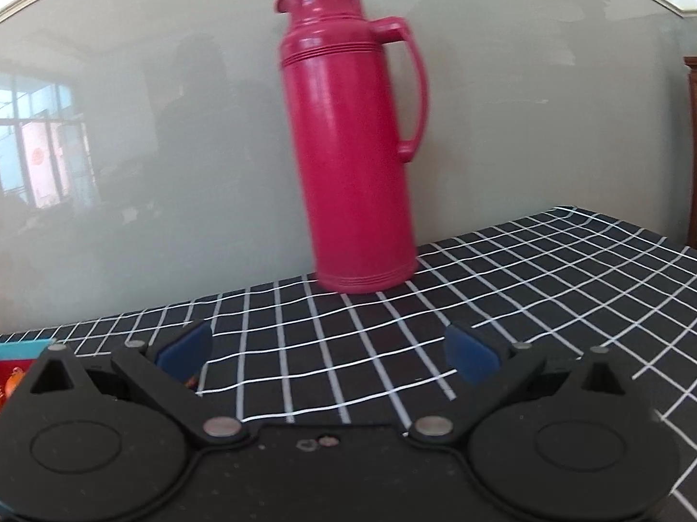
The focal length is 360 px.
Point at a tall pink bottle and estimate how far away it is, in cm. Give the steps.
Position in the image: (352, 154)
Endpoints: (293, 140), (426, 117)
Size in pixels = sqrt((426 - 293)^2 + (140 - 117)^2) = 135 px
True size ≈ 15.4 cm
Distance = focal length * true size / size in pixels = 360 * 15.4 / 135 = 41.1 cm
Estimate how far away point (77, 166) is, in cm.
42.4
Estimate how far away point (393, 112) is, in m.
0.389
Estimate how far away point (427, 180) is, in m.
0.524
